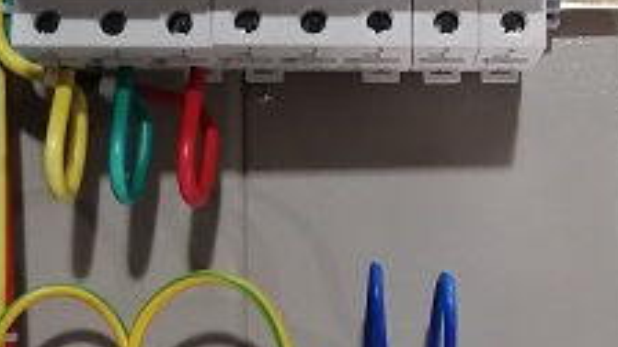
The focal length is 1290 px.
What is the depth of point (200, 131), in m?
0.372
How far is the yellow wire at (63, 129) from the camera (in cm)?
37.9
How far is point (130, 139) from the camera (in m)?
0.365
